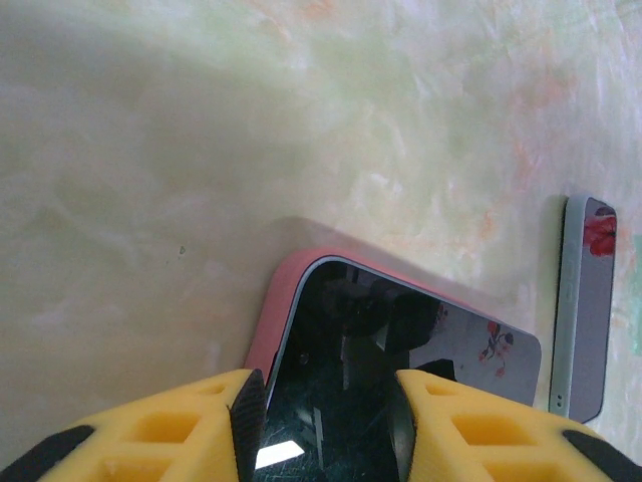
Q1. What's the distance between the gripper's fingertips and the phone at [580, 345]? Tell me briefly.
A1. Something like 8.7 in.

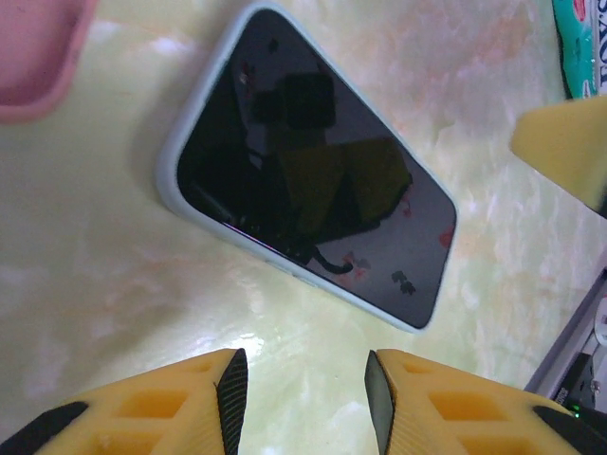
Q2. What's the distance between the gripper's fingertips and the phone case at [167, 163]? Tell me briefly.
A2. Something like 2.4 in.

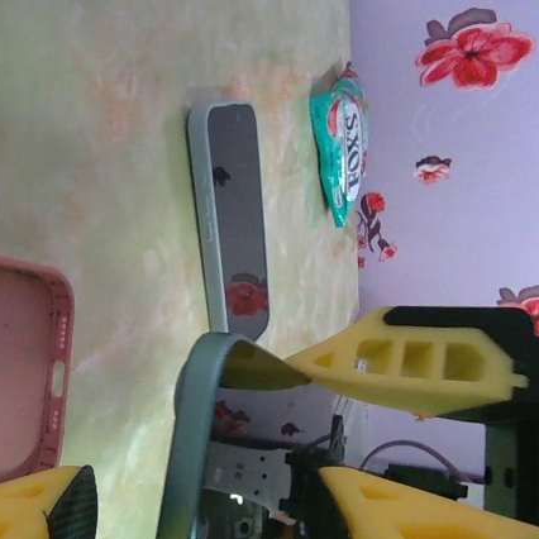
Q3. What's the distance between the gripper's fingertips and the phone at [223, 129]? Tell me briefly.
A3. Something like 8.2 in.

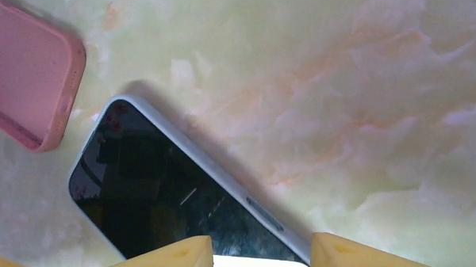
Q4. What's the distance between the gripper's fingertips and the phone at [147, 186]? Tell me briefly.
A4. Something like 3.3 in.

